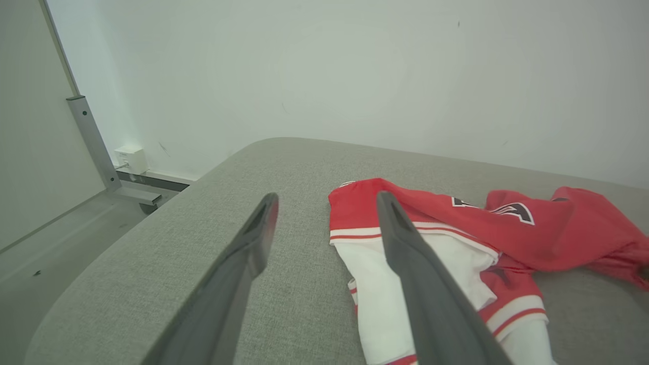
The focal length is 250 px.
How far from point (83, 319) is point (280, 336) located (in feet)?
0.55

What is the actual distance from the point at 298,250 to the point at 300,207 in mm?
70

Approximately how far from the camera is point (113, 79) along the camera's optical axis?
31.02 inches

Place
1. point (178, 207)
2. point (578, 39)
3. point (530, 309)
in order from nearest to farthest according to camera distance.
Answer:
point (530, 309) < point (178, 207) < point (578, 39)

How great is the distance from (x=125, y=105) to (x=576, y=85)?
1284mm

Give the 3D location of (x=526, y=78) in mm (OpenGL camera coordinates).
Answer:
(453, 258, -539)

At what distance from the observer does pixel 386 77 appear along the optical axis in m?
0.61

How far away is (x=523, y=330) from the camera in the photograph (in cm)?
16.6

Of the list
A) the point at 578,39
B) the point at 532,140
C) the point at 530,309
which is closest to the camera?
the point at 530,309

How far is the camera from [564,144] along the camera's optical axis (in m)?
0.58

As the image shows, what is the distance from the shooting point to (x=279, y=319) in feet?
0.66

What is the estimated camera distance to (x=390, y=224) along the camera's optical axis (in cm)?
9.0

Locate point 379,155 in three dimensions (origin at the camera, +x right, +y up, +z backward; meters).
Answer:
(0.101, 0.070, -0.464)

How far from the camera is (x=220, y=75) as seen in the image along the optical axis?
2.297 feet

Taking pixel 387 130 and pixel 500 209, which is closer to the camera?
pixel 500 209

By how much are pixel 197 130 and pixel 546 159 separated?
1.00m

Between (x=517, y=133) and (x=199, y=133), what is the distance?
0.91 m

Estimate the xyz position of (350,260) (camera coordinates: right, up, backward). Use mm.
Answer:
(24, -64, -234)

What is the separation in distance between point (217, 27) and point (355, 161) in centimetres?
55.3

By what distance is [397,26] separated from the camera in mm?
553

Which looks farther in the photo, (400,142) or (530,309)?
(400,142)

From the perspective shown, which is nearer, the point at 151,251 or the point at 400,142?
the point at 151,251

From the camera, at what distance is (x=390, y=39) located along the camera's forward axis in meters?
0.57
